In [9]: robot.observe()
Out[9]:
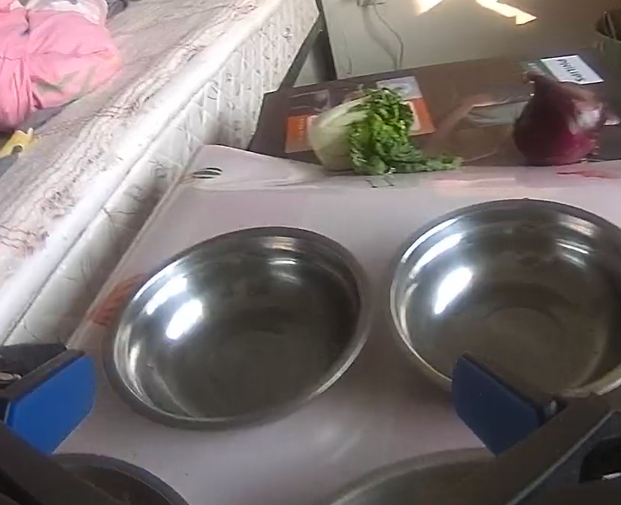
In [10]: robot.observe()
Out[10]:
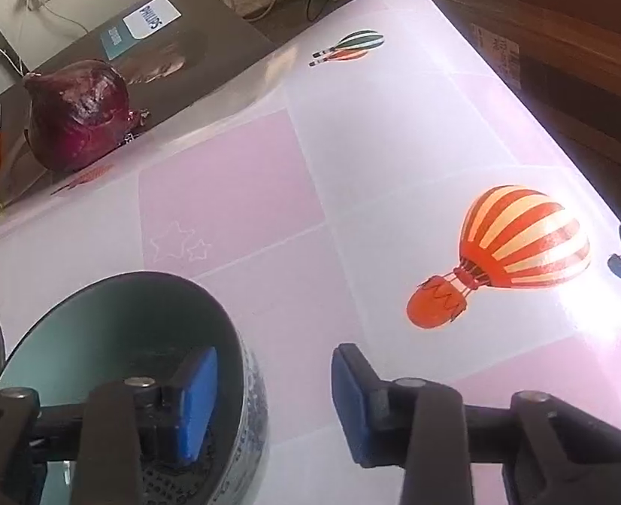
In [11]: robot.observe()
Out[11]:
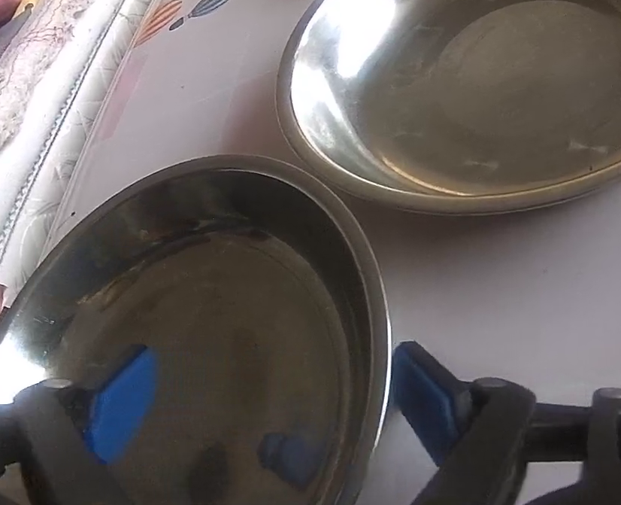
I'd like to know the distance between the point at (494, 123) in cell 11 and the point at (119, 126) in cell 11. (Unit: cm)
27.0
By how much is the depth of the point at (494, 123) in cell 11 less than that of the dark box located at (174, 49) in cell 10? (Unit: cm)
36.3
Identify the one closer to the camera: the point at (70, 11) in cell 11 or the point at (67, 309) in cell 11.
point at (67, 309) in cell 11
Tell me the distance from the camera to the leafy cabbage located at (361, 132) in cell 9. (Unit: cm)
58.7
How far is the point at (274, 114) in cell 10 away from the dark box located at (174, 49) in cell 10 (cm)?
29.4
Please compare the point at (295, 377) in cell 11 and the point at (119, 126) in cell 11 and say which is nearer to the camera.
point at (295, 377) in cell 11
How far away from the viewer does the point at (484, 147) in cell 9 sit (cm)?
64.8
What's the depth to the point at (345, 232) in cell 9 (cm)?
48.3
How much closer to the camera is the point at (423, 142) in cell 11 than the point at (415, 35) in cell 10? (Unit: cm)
15.3
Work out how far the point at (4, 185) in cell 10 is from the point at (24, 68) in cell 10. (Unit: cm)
137.8
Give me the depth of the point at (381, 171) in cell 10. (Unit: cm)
27.6
